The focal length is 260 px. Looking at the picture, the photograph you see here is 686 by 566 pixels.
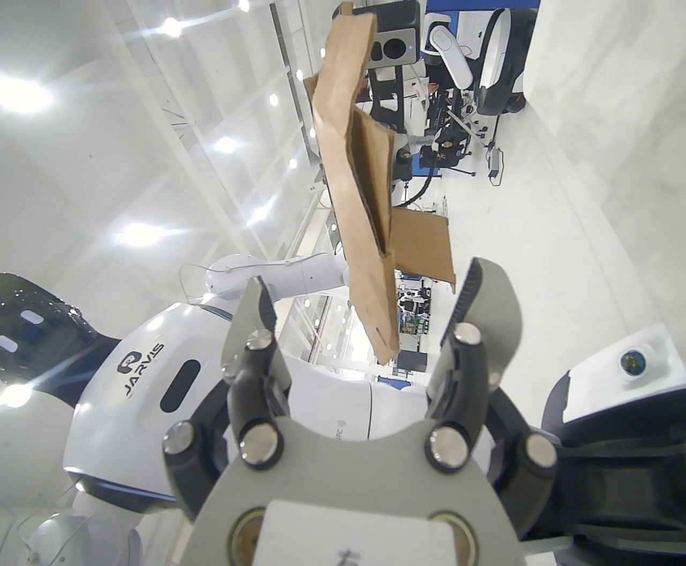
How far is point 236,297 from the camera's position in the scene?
52.4 centimetres

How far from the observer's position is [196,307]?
17.45 inches

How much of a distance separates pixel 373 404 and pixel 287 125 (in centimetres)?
642.3

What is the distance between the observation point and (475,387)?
0.237 feet

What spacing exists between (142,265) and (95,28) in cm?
321.6

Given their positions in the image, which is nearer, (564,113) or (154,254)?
(564,113)

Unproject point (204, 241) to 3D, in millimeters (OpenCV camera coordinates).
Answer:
(-2729, -531, 4732)

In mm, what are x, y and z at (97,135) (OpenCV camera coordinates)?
(-3382, -1788, 3136)

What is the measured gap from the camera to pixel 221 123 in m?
4.462

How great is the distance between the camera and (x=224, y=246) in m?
5.074

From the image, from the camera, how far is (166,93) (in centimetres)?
373.3

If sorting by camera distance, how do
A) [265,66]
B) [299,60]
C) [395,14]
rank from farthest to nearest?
[299,60], [265,66], [395,14]

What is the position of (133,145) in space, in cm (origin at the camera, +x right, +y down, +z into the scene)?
(-317.8, -180.9, 352.7)

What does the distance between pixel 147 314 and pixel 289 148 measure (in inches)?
172.81

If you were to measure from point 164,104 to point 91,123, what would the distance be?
43.01 inches

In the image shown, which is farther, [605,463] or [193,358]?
[605,463]

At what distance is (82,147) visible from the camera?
3.024 meters

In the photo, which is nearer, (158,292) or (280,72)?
(158,292)

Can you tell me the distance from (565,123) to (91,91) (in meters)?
4.933

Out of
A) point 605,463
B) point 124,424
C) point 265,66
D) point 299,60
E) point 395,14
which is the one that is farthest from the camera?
point 299,60

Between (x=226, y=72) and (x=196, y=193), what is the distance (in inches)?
84.86

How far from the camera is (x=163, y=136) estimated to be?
3813 mm

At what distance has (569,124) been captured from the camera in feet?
0.955
